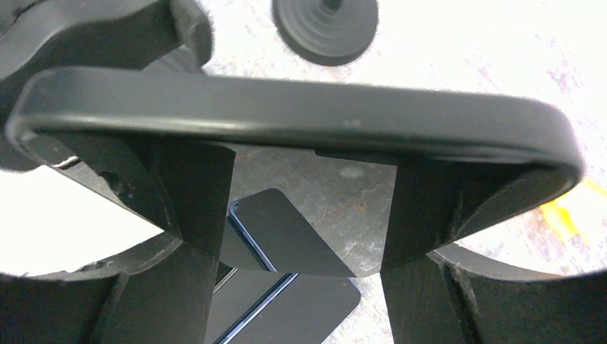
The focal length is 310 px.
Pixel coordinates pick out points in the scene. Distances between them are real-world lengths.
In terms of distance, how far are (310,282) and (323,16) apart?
10.11 inches

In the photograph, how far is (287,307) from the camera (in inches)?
10.93

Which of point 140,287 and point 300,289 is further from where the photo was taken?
point 300,289

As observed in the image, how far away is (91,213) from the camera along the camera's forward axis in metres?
0.262

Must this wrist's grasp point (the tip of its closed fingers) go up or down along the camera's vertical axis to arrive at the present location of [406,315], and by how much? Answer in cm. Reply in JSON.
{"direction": "down", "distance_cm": 3.0}

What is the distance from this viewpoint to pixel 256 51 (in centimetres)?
30.4

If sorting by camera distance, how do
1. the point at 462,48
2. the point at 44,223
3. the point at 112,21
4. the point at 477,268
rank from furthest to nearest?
the point at 462,48 > the point at 44,223 > the point at 112,21 > the point at 477,268

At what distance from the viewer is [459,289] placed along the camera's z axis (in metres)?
0.067

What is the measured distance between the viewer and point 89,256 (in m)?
0.259

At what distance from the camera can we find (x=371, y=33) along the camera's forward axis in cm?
32.0

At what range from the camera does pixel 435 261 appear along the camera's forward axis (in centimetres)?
8.0

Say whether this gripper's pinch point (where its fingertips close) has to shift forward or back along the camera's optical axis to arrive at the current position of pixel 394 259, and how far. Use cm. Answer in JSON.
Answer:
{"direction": "back", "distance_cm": 5.0}

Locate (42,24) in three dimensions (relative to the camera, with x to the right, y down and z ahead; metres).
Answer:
(-0.071, -0.041, 0.084)

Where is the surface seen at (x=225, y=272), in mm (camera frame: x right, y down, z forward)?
(-68, 88, 273)

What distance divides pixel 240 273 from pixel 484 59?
0.364 metres

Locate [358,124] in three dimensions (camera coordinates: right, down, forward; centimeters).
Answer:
(0.7, -0.6, 3.9)

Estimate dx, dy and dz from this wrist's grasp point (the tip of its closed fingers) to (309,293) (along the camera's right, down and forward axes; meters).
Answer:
(0.009, 0.094, 0.134)

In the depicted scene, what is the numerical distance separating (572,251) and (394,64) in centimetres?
31.8

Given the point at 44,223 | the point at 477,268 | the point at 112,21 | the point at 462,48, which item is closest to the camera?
the point at 477,268

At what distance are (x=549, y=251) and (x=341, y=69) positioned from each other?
1.078ft

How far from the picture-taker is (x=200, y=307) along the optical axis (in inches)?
4.36

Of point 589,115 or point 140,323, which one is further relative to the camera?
point 589,115

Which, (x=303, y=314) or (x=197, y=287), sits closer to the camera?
(x=197, y=287)

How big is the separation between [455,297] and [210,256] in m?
0.086

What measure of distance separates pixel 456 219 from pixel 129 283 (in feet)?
0.226

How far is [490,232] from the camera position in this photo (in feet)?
1.148

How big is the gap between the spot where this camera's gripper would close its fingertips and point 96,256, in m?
0.212
